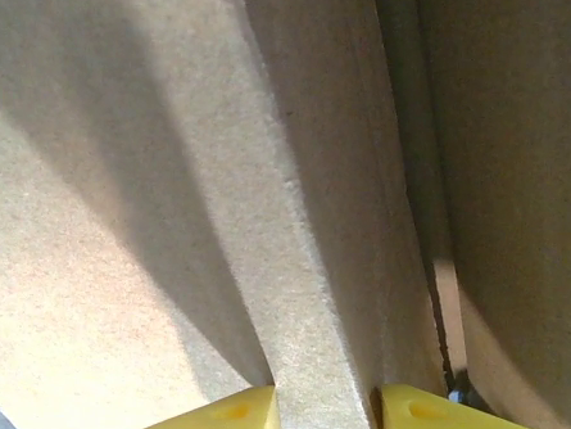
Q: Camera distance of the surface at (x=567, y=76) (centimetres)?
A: About 6.6 centimetres.
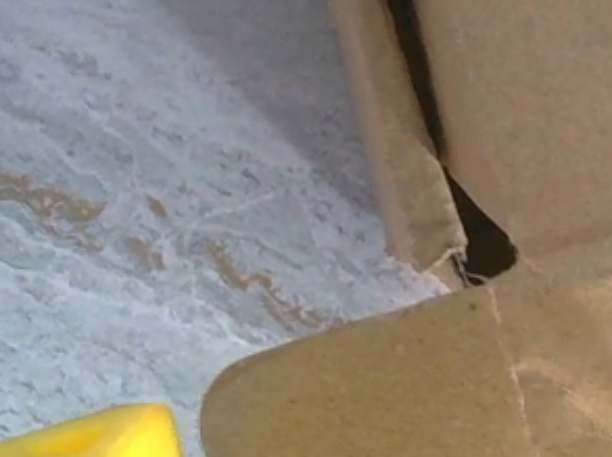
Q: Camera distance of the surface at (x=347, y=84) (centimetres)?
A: About 17.1 centimetres.
